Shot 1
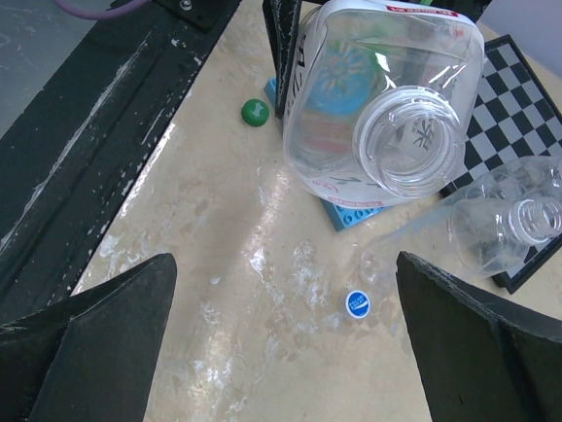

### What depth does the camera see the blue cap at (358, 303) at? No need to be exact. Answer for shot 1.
0.39 m.

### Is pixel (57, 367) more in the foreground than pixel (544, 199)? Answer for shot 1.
Yes.

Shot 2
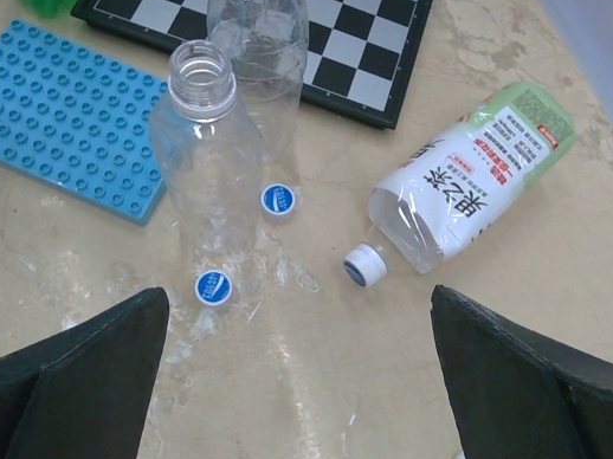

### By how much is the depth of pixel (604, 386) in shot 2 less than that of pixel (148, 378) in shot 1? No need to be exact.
0.05 m.

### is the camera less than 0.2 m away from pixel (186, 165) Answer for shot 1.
No.

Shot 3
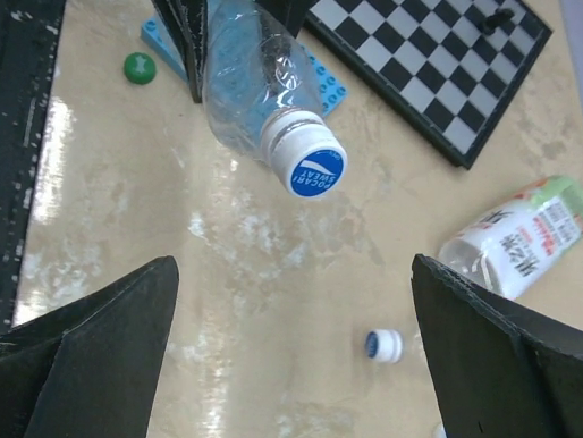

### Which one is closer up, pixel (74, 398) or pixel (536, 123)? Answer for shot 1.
Pixel (74, 398).

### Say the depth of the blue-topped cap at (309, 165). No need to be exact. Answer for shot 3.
0.18 m.

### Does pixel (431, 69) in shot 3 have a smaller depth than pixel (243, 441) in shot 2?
No.

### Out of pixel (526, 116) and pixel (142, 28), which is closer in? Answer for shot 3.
Pixel (142, 28).

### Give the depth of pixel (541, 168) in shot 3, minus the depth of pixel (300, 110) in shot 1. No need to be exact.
0.45 m.

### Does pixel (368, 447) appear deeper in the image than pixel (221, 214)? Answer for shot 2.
Yes.

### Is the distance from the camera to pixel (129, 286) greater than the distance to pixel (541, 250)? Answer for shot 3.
No.

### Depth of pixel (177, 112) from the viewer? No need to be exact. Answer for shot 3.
0.44 m.

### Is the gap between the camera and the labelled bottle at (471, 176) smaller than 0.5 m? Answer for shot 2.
Yes.

